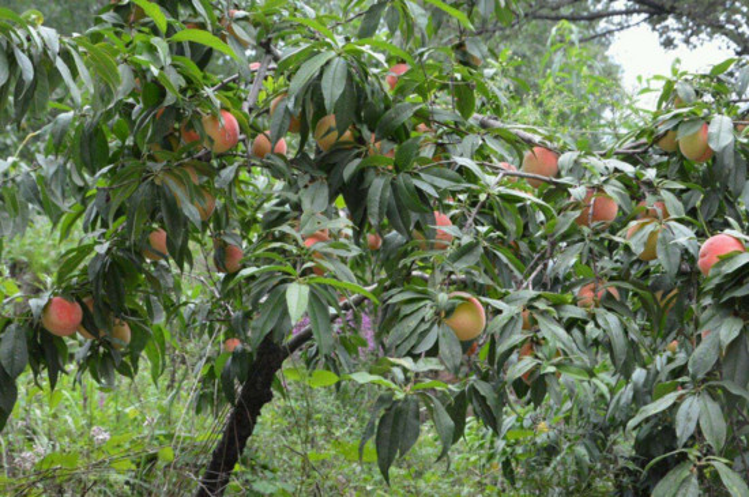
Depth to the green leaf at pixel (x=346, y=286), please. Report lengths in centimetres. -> approximately 181 cm
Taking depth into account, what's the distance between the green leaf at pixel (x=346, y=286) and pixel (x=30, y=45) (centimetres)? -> approximately 58 cm
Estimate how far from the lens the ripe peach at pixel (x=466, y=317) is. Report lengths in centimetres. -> approximately 193 cm
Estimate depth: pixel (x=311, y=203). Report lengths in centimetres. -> approximately 207 cm
